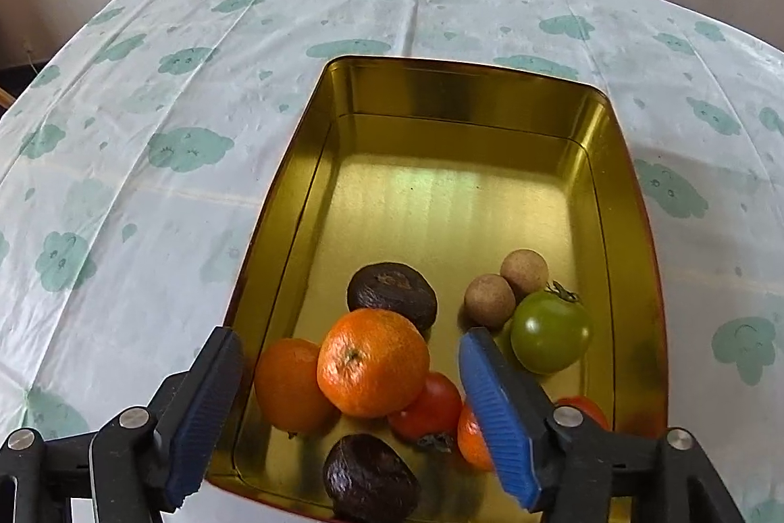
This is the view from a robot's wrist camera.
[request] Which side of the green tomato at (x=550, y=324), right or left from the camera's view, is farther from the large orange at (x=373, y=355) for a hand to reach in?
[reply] right
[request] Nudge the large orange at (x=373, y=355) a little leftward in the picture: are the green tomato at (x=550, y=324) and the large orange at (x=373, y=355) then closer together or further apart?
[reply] further apart
